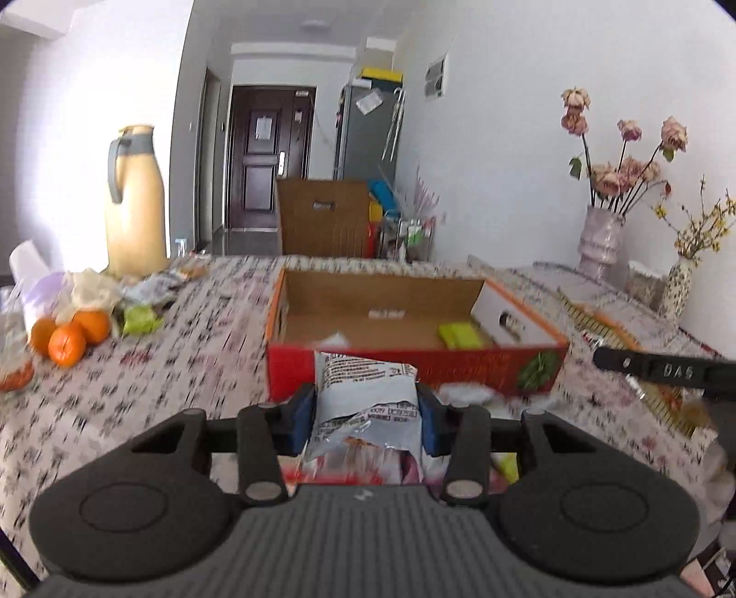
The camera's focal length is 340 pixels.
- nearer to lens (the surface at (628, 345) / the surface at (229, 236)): The surface at (628, 345).
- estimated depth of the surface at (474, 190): 1.77 m.
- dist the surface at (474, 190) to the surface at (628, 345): 1.75 m.
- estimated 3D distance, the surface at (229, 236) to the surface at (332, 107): 2.30 m.
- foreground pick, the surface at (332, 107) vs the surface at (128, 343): The surface at (128, 343).
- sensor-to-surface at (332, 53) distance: 3.67 m.
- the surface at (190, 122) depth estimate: 2.60 m.
